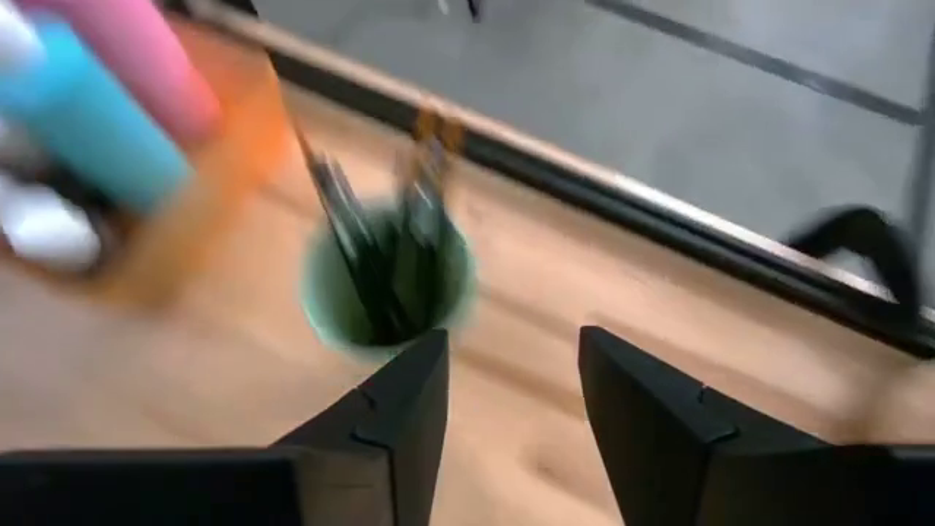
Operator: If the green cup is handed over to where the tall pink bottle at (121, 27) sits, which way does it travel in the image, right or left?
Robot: left
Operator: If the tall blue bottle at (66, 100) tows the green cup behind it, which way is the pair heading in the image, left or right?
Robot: left
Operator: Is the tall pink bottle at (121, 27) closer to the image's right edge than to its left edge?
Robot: no
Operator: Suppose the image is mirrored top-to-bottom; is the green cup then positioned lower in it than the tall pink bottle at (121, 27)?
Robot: no
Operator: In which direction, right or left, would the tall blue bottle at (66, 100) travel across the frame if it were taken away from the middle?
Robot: left
